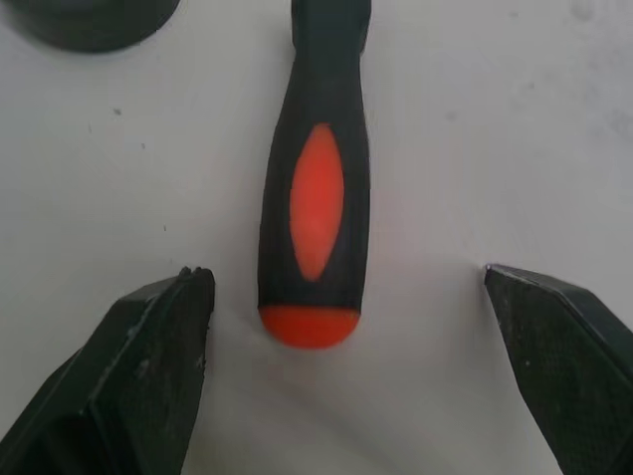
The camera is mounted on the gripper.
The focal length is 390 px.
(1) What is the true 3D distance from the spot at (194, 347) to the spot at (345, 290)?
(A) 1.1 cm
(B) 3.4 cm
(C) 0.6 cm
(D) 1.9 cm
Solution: B
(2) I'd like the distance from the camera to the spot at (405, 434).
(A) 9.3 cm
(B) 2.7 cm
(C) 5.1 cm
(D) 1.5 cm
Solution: A
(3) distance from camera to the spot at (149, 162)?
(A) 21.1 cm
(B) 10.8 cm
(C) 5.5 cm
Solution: B
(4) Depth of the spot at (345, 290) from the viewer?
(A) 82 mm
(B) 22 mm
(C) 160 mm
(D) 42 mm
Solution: A
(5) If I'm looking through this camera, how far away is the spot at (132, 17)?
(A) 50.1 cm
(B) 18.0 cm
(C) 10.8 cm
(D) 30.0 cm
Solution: C
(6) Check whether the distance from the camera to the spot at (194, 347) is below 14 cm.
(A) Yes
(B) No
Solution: A
